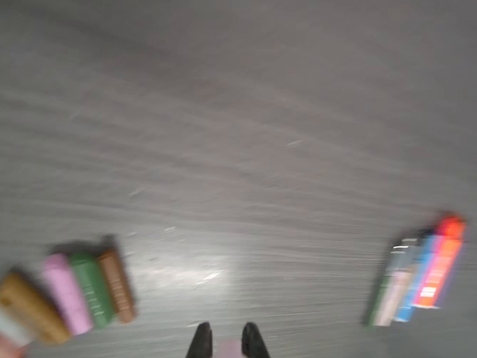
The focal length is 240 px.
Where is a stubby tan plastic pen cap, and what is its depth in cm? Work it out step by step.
Position in the image: (17, 297)
Endpoints: (2, 283), (66, 340)
Span in pixels = sqrt((66 - 2)^2 + (340 - 283)^2) = 86 px
Real span: about 5.7 cm
Distance from the camera = focal length * real span / span in pixels = 240 * 5.7 / 86 = 15.9 cm
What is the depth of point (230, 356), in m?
0.066
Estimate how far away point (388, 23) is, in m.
0.176
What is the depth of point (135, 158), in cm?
15.4
